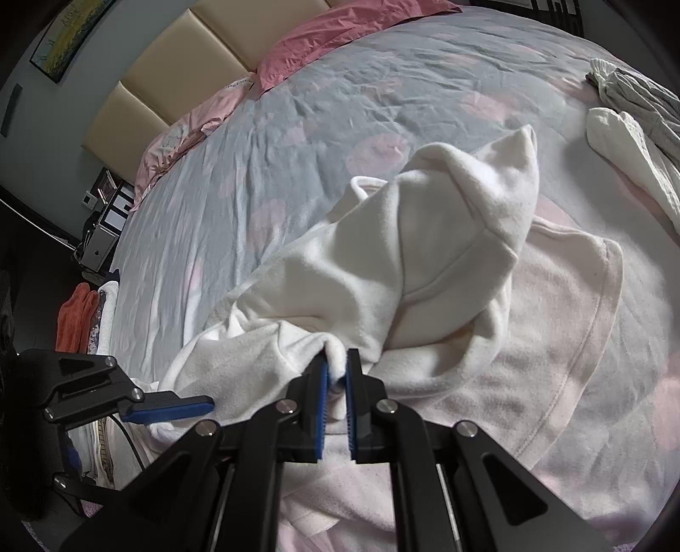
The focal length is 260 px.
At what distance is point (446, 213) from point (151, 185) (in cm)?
117.5

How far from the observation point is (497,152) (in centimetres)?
10.3

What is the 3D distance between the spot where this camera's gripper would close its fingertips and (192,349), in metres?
0.117

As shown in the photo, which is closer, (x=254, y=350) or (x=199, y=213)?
(x=254, y=350)

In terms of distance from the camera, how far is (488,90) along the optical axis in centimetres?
21.0

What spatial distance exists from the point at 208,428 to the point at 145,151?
1382 mm

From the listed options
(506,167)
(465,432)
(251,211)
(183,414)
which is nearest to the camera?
(465,432)

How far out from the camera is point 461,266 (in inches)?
4.10

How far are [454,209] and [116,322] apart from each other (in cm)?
74.7

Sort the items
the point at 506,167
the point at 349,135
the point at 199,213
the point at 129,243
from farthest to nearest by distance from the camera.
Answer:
the point at 129,243 → the point at 199,213 → the point at 349,135 → the point at 506,167

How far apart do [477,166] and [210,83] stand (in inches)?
50.47

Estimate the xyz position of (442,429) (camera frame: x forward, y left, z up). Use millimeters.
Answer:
(69, -33, -46)

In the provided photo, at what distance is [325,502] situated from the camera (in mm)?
109

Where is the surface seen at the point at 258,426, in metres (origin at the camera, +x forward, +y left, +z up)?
(0.066, 0.023, -0.041)

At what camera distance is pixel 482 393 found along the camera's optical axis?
0.124 meters

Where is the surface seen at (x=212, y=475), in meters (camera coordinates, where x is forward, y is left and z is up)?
(0.048, 0.032, -0.049)

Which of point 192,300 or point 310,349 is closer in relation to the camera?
point 310,349

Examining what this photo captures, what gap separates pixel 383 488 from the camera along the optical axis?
108 millimetres

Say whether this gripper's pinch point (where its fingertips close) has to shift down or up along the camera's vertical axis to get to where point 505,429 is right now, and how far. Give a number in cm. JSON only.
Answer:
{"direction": "down", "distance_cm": 4.5}

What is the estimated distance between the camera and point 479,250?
0.097m

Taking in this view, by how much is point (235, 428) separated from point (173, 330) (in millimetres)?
315

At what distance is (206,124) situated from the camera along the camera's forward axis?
0.659m

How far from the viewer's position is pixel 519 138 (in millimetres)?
96

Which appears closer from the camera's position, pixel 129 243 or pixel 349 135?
pixel 349 135

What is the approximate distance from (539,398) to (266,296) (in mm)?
183

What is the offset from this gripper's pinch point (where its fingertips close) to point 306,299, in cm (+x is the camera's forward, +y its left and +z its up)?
(1.8, 1.8, 2.9)

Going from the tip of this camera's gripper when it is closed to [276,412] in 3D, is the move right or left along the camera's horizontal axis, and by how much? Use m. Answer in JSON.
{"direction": "left", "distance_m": 0.020}
